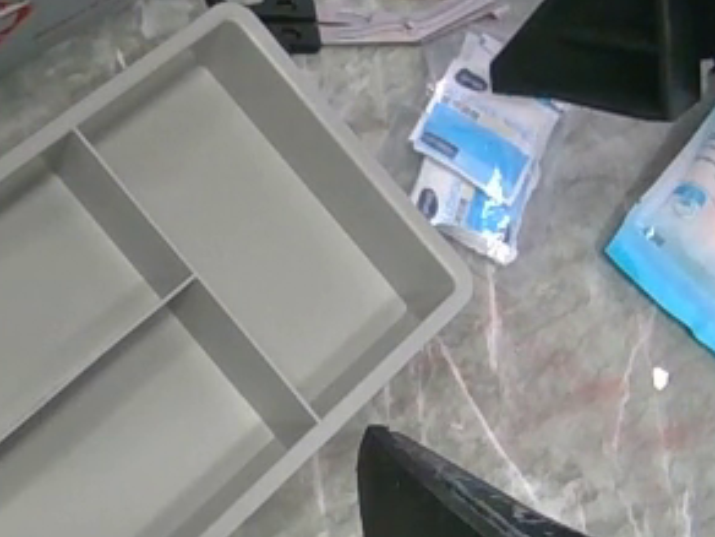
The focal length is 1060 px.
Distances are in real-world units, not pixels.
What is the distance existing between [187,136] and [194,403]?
105 mm

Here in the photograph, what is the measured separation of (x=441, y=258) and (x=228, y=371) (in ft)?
0.292

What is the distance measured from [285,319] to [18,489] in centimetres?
12.1

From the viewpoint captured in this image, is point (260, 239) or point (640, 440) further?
point (640, 440)

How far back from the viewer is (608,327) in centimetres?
48.2

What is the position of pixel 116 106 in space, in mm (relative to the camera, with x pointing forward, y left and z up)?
(378, 87, 59)

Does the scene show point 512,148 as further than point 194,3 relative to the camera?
Yes

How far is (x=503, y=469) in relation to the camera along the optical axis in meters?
0.437

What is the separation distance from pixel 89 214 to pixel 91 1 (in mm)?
78

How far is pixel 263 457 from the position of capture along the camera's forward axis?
386 millimetres

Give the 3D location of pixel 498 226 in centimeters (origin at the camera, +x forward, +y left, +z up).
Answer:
(46.1, -5.4, 1.7)

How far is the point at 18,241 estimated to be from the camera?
0.366 meters

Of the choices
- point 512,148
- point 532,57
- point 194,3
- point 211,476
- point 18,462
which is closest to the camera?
point 18,462

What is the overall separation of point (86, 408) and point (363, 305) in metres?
0.120

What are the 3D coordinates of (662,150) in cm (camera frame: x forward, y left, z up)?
(52.7, -13.2, 5.2)

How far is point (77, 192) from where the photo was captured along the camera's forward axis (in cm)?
38.0

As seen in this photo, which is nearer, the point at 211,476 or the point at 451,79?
the point at 211,476

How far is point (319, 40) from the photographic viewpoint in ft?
1.486

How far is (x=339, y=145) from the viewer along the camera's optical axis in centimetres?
40.6

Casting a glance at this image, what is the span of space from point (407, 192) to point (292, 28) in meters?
0.083

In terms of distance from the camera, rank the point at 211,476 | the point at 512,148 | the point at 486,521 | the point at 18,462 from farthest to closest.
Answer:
the point at 512,148 > the point at 211,476 > the point at 18,462 > the point at 486,521

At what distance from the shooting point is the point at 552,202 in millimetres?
489

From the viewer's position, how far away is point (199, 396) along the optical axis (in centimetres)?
38.4
